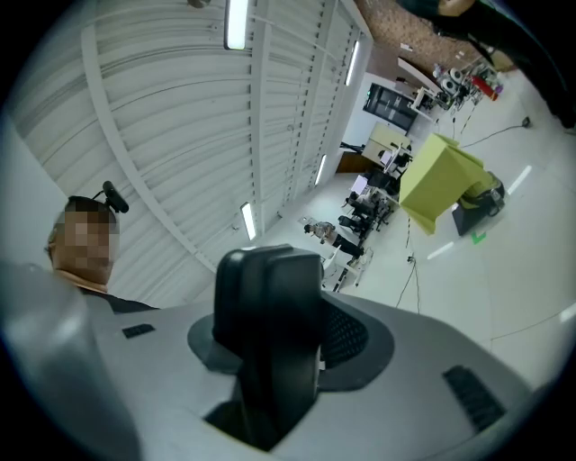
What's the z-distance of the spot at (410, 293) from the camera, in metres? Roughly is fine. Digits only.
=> 1.1
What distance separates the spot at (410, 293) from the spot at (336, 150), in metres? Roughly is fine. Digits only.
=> 5.3
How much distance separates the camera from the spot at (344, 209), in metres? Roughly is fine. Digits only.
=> 3.5
